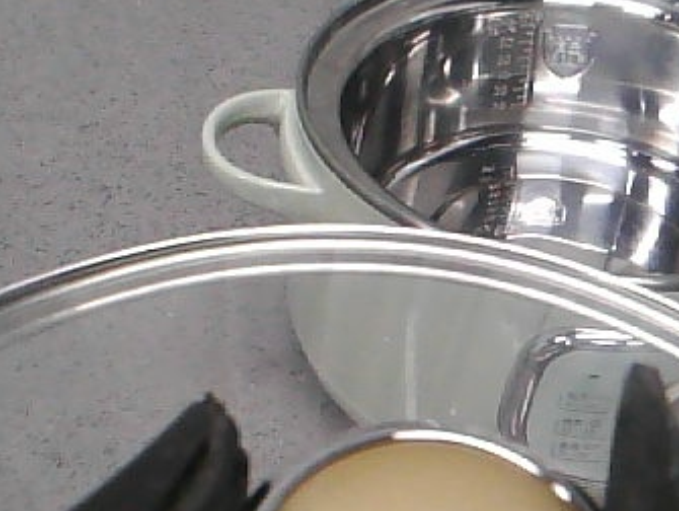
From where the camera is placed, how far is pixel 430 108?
1.539ft

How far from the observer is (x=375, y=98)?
43.5cm

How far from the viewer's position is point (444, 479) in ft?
0.341

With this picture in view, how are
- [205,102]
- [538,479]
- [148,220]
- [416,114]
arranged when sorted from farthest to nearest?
[205,102]
[148,220]
[416,114]
[538,479]

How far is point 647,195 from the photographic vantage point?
1.554 feet

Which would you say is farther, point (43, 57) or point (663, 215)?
point (43, 57)

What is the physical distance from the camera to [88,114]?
2.016ft

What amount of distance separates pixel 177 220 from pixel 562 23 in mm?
224

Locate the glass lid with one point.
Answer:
(61,305)

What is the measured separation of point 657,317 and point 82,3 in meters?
0.624

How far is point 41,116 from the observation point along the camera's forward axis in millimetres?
612

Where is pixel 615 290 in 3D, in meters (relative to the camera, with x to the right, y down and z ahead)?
(0.052, 0.007, 0.183)

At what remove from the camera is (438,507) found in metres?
0.101

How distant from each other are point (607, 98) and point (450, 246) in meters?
0.317

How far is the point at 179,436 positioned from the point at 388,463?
22 mm

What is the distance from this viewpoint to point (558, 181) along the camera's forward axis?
49.0 centimetres

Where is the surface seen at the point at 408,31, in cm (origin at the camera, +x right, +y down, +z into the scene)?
(3.1, -10.1, 44.6)

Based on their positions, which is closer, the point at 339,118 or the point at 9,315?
the point at 9,315

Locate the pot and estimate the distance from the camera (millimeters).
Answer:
(609, 140), 484 millimeters
